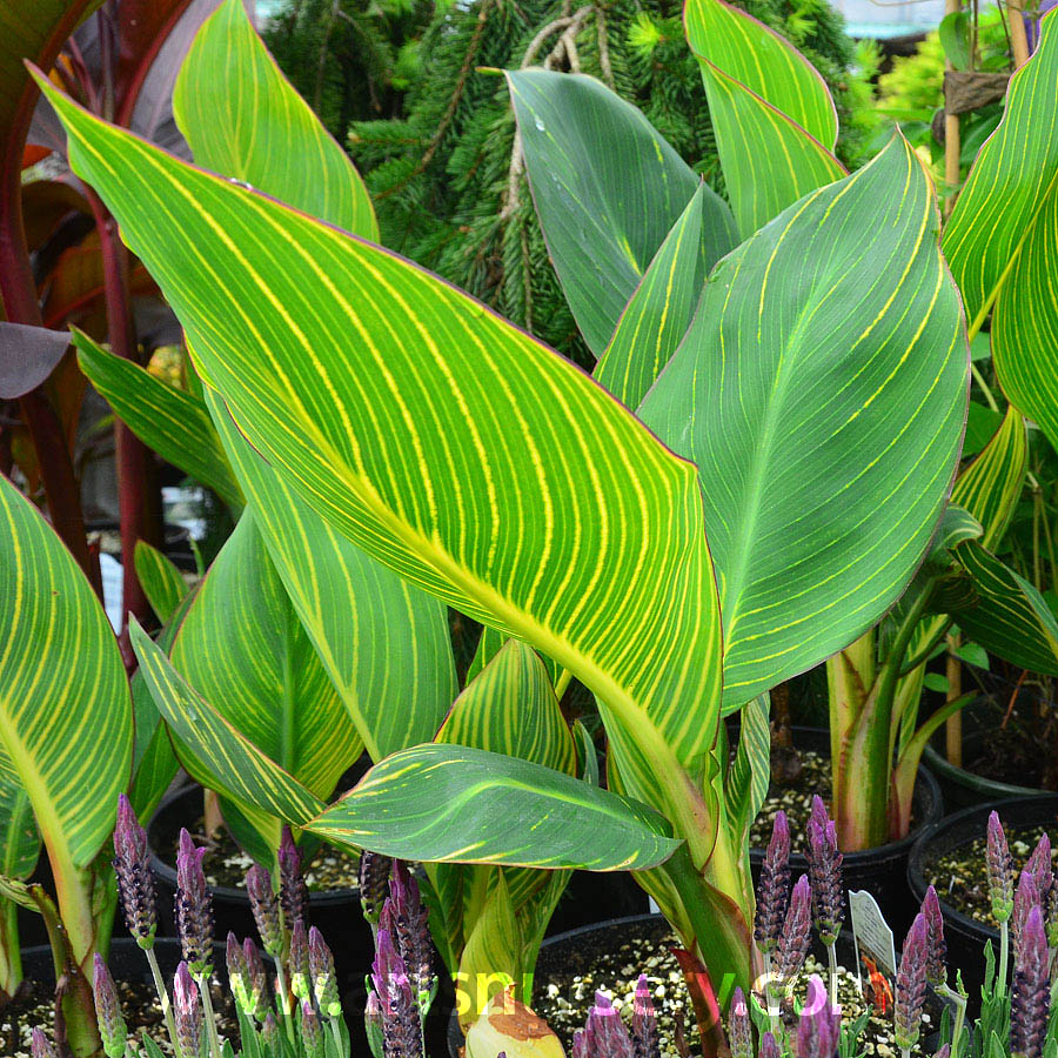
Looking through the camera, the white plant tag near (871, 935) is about 4.1 ft away.
